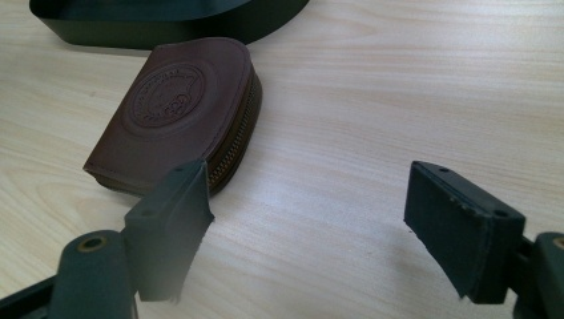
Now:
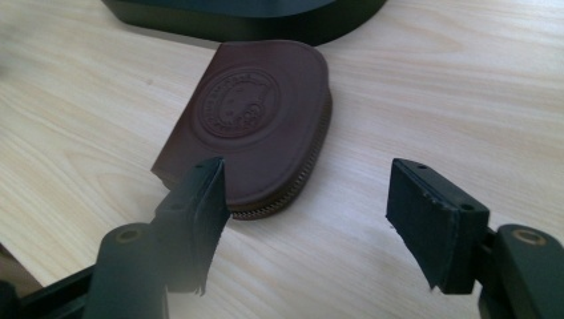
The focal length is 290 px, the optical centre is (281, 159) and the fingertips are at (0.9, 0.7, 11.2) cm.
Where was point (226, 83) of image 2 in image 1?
[157, 79]
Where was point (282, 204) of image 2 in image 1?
[212, 184]
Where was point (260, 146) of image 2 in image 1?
[185, 131]
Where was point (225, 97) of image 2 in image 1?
[155, 92]
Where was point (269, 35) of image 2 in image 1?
[200, 35]
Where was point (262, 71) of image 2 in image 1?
[190, 65]
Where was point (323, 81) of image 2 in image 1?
[245, 67]
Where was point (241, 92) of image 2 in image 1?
[170, 86]
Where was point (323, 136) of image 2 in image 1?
[254, 120]
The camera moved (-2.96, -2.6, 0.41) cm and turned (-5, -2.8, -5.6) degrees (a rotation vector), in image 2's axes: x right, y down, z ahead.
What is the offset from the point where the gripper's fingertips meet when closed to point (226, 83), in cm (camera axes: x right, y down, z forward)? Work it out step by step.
In image 1: (157, 79)
Lens distortion: small
With the camera's turn undone = (157, 79) rotated by (5, 2.8, 5.6) degrees = (180, 42)
Disparity in x = 180 - 226 = -46 px
Pixels from centre = 180 - 281 = -101 px
Depth = (focal length * move right - pixels from centre * move ahead) / disparity = (290 * (-2.96) - (-101) * 0.41) / (-46) = (-858.4 - (-41.41)) / (-46) = -816.99 / (-46) = 17.8 cm
Right of the camera = (x - centre x) * depth / focal length = (226 - 281) * 17.8 / 290 = -3.4 cm
Down from the camera = (y - centre y) * depth / focal length = (83 - 159) * 17.8 / 290 = -4.7 cm
Offset = (right, down, depth) - fingertips = (-3.4, -4.7, 17.8) - (0.9, 0.7, 11.2) = (-4.3, -5.4, 6.6) cm
Would the fingertips close on that exact spot? no
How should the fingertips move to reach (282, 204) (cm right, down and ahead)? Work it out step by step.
In image 1: (212, 184)
Lens distortion: small
With the camera's turn undone = (212, 184) rotated by (5, 2.8, 5.6) degrees = (226, 152)
Disparity in x = 226 - 282 = -56 px
Pixels from centre = 226 - 281 = -55 px
Depth = (focal length * move right - pixels from centre * move ahead) / disparity = (290 * (-2.96) - (-55) * 0.41) / (-56) = (-858.4 - (-22.55)) / (-56) = -835.85 / (-56) = 14.9 cm
Right of the camera = (x - centre x) * depth / focal length = (282 - 281) * 14.9 / 290 = 0.1 cm
Down from the camera = (y - centre y) * depth / focal length = (204 - 159) * 14.9 / 290 = 2.3 cm
Offset = (right, down, depth) - fingertips = (0.1, 2.3, 14.9) - (0.9, 0.7, 11.2) = (-0.8, 1.6, 3.7) cm
Would the fingertips close on that exact spot? no
